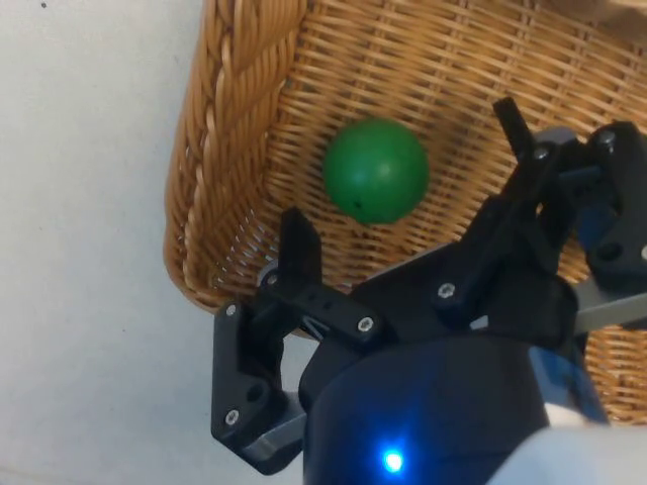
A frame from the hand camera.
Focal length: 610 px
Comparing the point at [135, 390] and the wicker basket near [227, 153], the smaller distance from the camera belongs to the wicker basket near [227, 153].
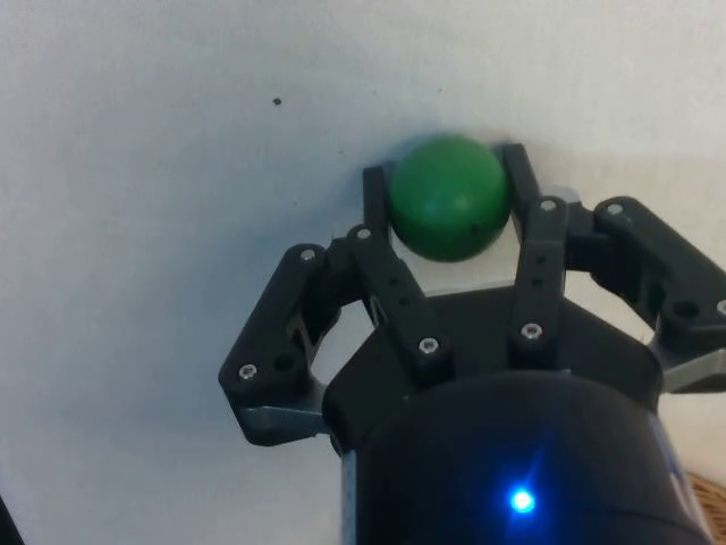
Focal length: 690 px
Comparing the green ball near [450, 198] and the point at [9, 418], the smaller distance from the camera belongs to the green ball near [450, 198].
